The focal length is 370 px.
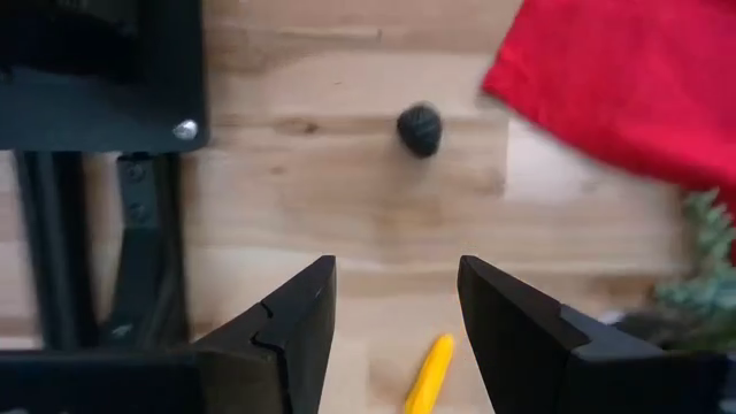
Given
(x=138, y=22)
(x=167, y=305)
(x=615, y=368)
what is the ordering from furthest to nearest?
(x=167, y=305)
(x=138, y=22)
(x=615, y=368)

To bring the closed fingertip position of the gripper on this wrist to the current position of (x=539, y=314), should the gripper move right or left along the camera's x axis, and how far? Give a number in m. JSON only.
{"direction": "right", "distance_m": 0.022}

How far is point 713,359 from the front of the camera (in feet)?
0.122

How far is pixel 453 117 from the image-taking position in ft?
0.664

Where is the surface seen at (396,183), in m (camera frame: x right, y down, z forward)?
(0.014, -0.015, 0.209)

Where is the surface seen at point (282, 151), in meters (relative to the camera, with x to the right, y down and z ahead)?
(-0.049, -0.033, 0.206)

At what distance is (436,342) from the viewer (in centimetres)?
22.5

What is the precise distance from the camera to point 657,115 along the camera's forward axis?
19.8cm

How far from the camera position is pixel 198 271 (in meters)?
0.220

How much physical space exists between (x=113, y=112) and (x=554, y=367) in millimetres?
204

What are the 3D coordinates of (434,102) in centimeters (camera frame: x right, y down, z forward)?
(3.4, -5.8, 20.1)

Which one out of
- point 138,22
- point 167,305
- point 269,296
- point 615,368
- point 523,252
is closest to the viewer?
point 615,368

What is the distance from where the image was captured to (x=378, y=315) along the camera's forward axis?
224mm

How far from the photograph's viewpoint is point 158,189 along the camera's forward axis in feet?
0.625

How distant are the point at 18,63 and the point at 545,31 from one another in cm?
22.7

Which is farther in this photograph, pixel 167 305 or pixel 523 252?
pixel 523 252

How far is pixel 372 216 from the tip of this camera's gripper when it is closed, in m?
0.105

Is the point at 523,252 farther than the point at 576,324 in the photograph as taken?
Yes

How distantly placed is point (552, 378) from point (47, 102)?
0.747 feet

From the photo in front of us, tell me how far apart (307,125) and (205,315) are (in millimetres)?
130

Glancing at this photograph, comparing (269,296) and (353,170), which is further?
(353,170)

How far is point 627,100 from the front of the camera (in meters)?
0.197

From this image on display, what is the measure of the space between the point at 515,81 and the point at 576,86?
0.033m

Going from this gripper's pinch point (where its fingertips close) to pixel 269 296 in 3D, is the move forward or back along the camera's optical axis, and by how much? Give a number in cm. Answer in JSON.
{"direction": "back", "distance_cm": 3.1}

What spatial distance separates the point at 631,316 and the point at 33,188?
33.5 centimetres

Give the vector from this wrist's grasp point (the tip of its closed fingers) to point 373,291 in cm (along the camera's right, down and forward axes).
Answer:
(-0.9, 2.9, 11.2)

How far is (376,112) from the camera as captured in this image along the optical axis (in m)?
0.202
